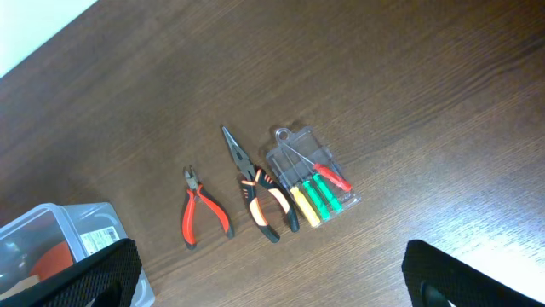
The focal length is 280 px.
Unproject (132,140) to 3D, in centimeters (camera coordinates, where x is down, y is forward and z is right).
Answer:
(-1.8, 40.9, -20.4)

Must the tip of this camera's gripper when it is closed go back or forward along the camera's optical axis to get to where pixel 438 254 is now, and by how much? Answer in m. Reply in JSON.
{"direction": "back", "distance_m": 0.017}

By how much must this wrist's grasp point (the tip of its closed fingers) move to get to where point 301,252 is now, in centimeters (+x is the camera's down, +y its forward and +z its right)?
(9.6, 26.5, 4.2)

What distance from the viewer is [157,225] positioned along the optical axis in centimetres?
39.6

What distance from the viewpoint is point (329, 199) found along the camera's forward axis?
1.140ft

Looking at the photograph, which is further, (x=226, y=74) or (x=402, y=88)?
(x=226, y=74)

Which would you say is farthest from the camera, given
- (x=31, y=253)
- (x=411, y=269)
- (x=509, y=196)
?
(x=31, y=253)

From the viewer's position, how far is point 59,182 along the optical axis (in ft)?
1.41

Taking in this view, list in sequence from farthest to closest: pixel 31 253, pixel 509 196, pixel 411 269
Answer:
pixel 31 253 → pixel 509 196 → pixel 411 269

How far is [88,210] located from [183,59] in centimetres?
24.4

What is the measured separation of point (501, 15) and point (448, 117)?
0.446ft

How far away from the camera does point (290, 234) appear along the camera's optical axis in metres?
0.36

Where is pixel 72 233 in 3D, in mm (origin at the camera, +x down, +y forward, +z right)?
(91, 308, -222)

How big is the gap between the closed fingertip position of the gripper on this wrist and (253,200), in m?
0.27

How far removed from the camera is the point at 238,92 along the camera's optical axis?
0.38 m

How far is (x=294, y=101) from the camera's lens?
370mm

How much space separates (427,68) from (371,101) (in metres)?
0.08

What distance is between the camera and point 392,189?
1.126 ft

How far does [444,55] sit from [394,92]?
0.243ft

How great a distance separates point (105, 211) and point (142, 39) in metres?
0.26

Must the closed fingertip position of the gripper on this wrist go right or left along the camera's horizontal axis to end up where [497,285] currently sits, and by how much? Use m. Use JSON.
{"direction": "right", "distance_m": 0.052}

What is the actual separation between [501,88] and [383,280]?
27.2 cm

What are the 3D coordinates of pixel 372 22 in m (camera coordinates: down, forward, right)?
(-0.168, 0.356, 0.133)

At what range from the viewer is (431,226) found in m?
0.33

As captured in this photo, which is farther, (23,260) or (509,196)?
(23,260)

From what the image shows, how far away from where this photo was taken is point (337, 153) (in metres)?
0.36

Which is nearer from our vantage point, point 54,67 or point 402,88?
point 402,88
